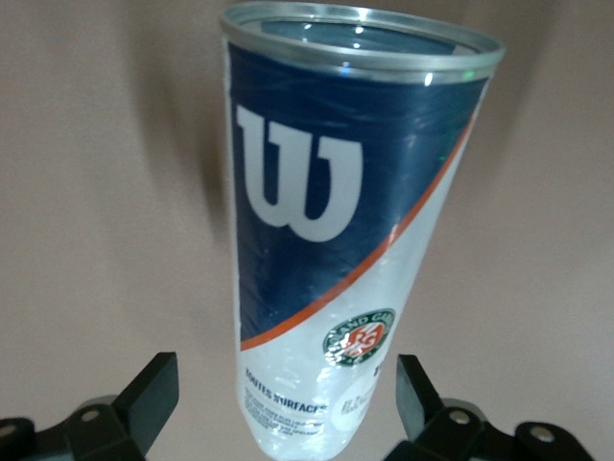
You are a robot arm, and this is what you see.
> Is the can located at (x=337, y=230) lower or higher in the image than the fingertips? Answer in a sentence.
In the image, the can located at (x=337, y=230) appears higher than the fingertips.
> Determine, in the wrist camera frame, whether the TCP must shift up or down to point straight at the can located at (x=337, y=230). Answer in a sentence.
The answer is up.
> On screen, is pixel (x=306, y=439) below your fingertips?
Yes.
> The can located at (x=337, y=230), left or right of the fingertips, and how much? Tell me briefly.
1.8 cm right, approximately.
